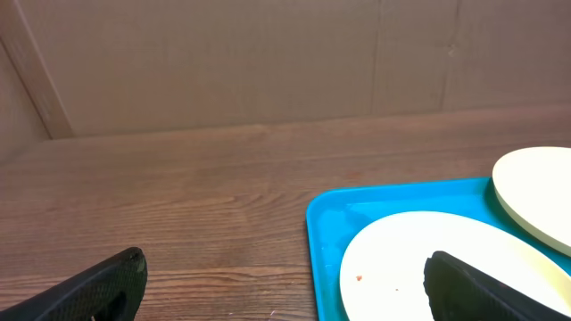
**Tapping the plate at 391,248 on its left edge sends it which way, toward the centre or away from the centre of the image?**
Away from the centre

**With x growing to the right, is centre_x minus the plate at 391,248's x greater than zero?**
No

